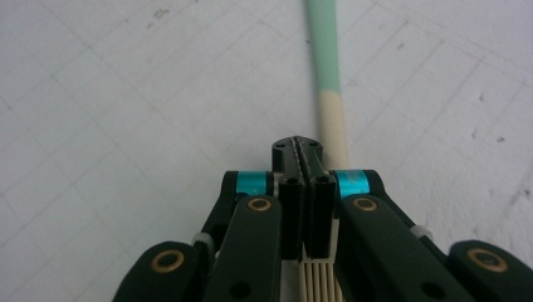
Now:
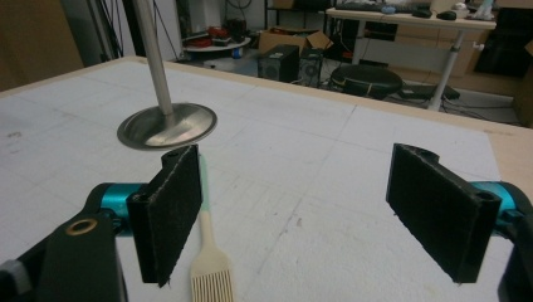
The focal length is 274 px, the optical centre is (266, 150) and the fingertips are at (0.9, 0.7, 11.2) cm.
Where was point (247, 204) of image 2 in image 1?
[430, 97]
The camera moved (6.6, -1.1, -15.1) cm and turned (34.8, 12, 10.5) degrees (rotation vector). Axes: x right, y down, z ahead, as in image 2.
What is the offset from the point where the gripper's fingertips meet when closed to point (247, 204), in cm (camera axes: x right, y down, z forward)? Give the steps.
Match in image 1: (430, 97)
Lens distortion: small
Corrected for the turn = (430, 97) rotated by (-34.8, -12, -10.5) degrees = (368, 244)
Shift in x = 368 - 247 = 121 px
Pixels from centre = 368 - 266 = 102 px
Depth = (focal length * move right - pixels from centre * move ahead) / shift = (274 * 6.6 - 102 * (-15.1)) / 121 = (1808.4 - (-1540.2)) / 121 = 3348.6 / 121 = 27.7 cm
Right of the camera = (x - centre x) * depth / focal length = (247 - 266) * 27.7 / 274 = -1.9 cm
Down from the camera = (y - centre y) * depth / focal length = (204 - 150) * 27.7 / 274 = 5.5 cm
Offset = (right, down, depth) - fingertips = (-1.9, 5.5, 27.7) - (0.9, 0.7, 11.2) = (-2.8, 4.8, 16.5) cm
Between the fingers? no
